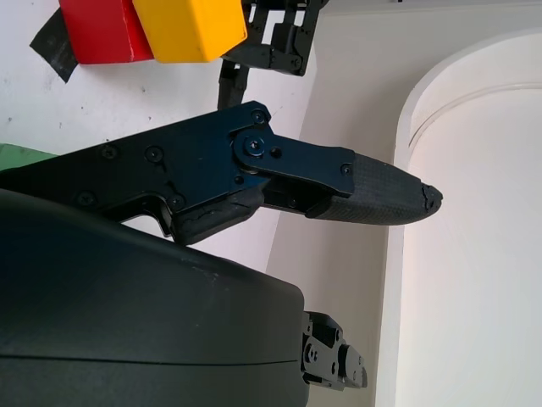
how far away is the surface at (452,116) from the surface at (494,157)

13.1 cm

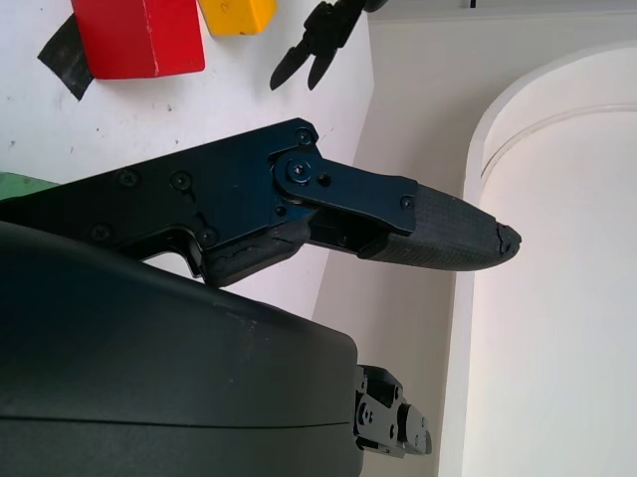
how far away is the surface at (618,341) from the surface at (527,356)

12.6 cm

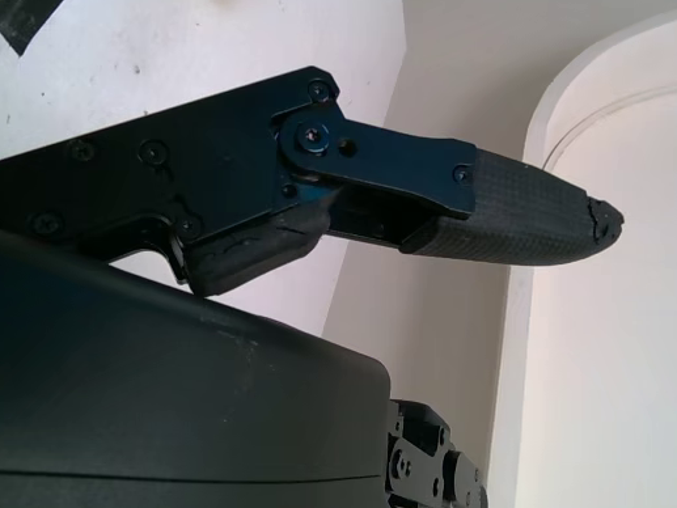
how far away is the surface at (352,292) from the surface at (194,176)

63.1 cm

